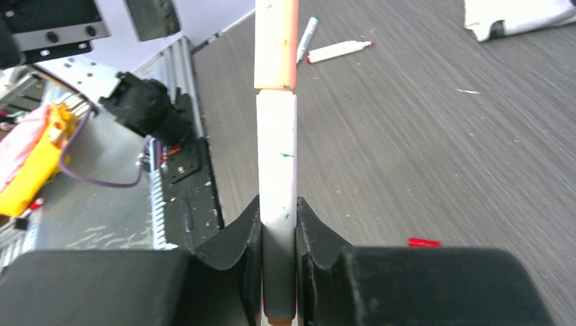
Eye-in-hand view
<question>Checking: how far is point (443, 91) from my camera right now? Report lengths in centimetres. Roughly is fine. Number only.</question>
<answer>37</answer>
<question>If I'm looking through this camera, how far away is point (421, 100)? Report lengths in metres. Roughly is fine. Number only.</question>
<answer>0.38</answer>
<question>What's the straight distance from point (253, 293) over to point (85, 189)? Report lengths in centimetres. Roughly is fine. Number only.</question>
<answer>71</answer>
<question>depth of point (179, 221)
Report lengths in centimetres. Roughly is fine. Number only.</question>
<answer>48</answer>
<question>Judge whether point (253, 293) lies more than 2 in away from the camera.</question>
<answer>Yes</answer>
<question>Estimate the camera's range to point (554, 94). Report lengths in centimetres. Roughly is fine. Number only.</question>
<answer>32</answer>
